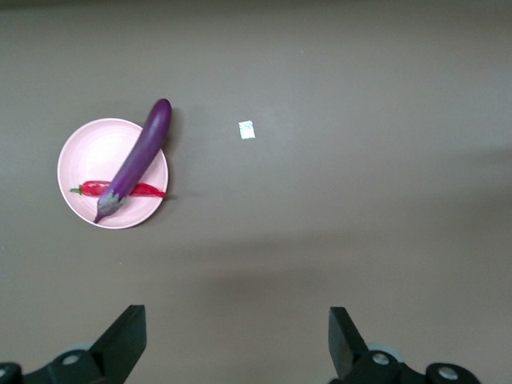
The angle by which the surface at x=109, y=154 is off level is 0 degrees.
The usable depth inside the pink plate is 19 mm.
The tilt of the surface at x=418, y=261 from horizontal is 0 degrees.
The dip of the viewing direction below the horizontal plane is 86 degrees.
